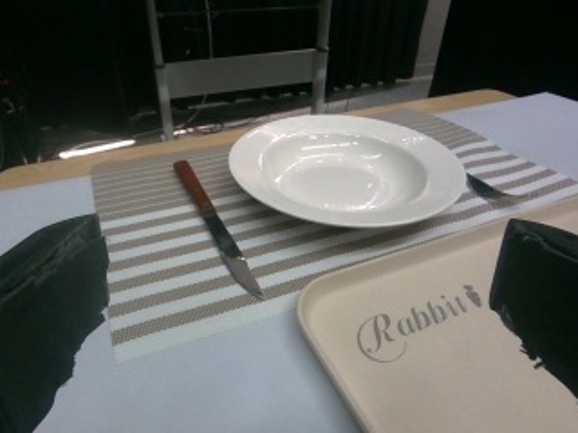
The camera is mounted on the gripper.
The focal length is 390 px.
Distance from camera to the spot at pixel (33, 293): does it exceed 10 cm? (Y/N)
N
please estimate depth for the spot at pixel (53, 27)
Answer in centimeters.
148.1
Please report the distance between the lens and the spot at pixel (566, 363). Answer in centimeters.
7.2
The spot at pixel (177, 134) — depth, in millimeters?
1941
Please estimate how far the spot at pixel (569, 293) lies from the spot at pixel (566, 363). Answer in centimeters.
1.3
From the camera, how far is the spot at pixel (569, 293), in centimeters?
7.0
